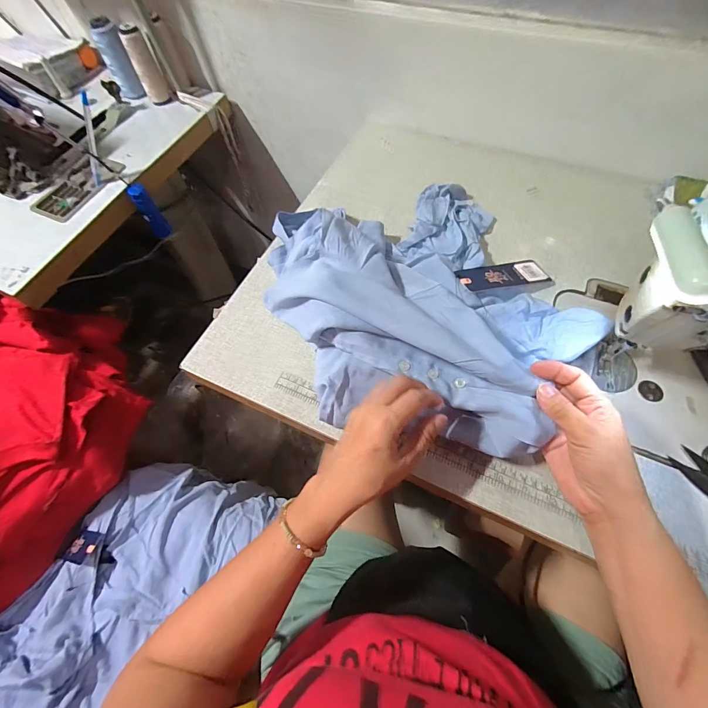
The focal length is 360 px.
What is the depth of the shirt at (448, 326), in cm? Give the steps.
Opposite edges: (276, 317), (607, 317)
Actual span ~ 37.9 cm
Span in the image = 607 - 276 = 331 px
Depth = focal length * actual span / span in the image = 360 * 37.9 / 331 = 41.2 cm
